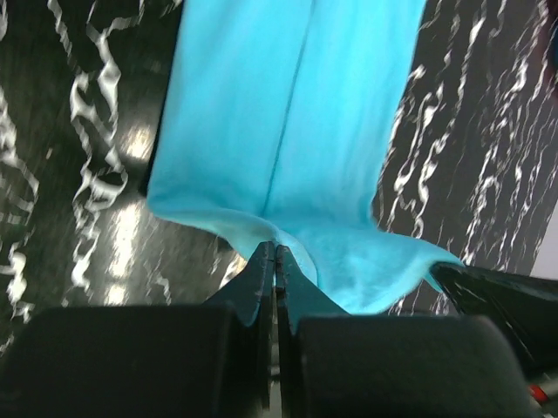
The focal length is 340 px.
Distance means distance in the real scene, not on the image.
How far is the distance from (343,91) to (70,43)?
0.197 metres

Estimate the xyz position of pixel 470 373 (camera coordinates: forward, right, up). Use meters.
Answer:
(0.030, 0.017, -0.015)

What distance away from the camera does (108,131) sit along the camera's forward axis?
207mm

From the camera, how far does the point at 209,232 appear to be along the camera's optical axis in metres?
0.261

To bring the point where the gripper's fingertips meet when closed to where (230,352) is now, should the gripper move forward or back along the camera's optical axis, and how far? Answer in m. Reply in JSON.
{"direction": "back", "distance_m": 0.110}

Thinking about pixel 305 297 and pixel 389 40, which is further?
pixel 389 40

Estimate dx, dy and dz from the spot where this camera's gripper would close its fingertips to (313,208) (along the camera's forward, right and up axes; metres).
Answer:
(0.146, 0.031, 0.023)

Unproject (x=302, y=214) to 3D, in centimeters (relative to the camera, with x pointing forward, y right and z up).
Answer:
(28.8, 1.9, -0.2)

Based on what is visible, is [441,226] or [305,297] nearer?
[305,297]

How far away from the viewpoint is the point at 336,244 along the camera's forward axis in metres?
0.248

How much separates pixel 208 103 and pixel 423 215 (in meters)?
0.286

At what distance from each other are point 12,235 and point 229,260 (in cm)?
14.3

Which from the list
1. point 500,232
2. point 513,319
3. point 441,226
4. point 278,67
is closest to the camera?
point 513,319

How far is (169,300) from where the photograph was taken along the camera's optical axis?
0.257m

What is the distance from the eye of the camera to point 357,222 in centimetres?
32.7

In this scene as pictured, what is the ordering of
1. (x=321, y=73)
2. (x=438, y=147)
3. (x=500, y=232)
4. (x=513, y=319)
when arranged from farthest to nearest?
(x=500, y=232)
(x=438, y=147)
(x=321, y=73)
(x=513, y=319)

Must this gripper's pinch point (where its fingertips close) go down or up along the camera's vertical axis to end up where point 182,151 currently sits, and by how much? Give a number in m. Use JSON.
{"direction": "up", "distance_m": 0.061}

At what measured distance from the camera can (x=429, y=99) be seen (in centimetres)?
35.4

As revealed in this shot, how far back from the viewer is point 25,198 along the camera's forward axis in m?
0.193

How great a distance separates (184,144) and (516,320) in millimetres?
242

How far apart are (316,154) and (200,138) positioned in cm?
10.3

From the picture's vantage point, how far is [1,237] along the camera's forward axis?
0.629 ft

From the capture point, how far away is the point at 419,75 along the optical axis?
337mm

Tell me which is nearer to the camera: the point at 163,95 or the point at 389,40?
the point at 163,95

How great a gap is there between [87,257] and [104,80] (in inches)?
4.36

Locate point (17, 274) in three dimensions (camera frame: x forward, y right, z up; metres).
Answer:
(0.200, -0.157, -0.037)

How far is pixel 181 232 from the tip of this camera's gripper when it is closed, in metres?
0.122
